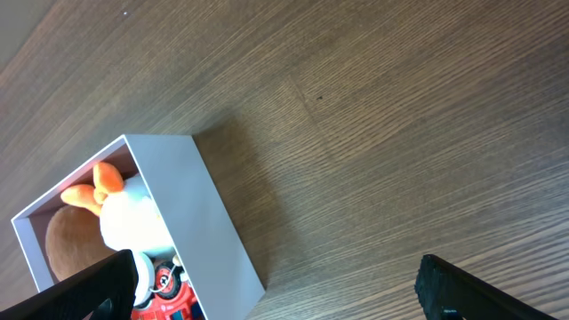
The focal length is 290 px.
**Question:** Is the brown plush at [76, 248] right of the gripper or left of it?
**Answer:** Left.

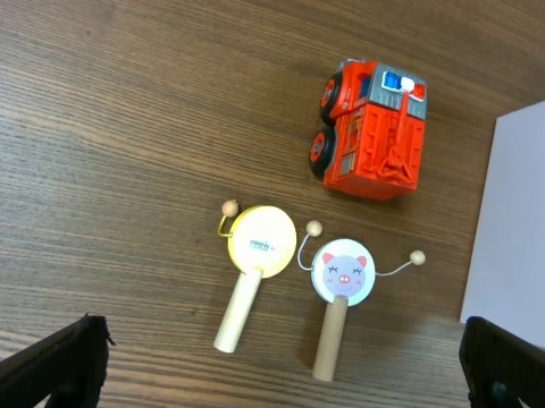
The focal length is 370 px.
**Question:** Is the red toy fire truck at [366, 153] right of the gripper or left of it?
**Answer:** Right.

